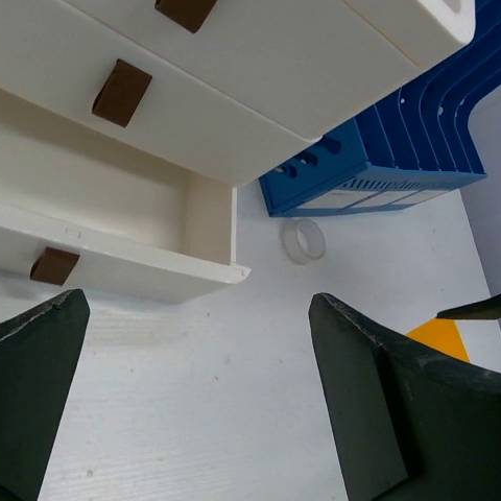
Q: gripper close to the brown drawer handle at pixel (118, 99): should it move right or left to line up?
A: Left.
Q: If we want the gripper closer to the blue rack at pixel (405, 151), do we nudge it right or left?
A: Right.
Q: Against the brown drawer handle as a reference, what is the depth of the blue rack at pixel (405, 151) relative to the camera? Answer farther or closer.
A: Farther.
